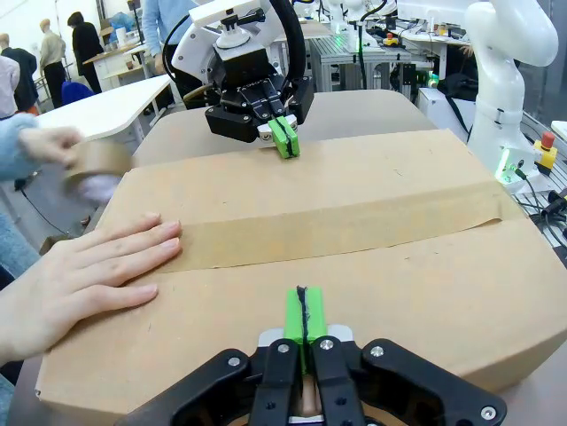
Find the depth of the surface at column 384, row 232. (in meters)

It's 0.210 m away.

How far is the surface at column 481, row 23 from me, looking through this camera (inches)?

I'd estimate 18.5 in.

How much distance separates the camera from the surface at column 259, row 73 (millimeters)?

Estimated at 338 mm.

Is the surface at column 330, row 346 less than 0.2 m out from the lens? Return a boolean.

True

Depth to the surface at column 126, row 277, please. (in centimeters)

I'd say 19.9 cm.

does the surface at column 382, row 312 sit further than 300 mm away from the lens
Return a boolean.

False

